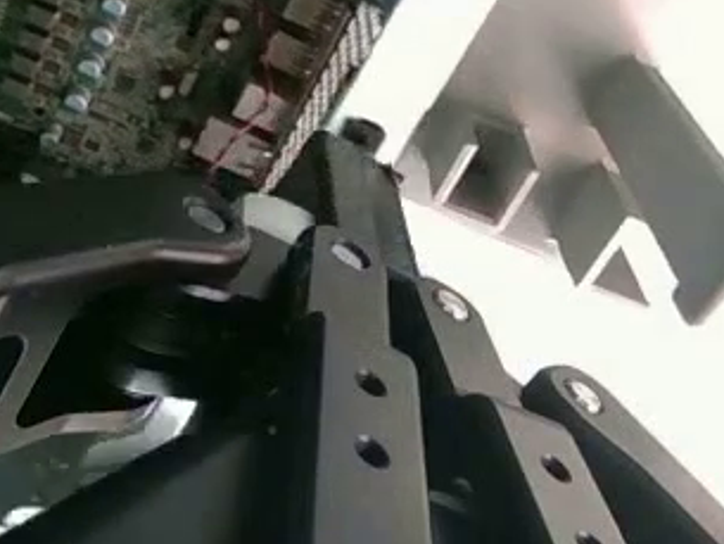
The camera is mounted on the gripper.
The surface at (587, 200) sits 39 cm from the camera.
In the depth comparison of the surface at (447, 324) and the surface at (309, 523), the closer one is the surface at (309, 523).
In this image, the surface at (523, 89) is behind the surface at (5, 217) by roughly 28 cm.
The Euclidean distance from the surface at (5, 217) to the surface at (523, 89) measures 30 cm.
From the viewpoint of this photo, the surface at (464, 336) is 13 cm away.
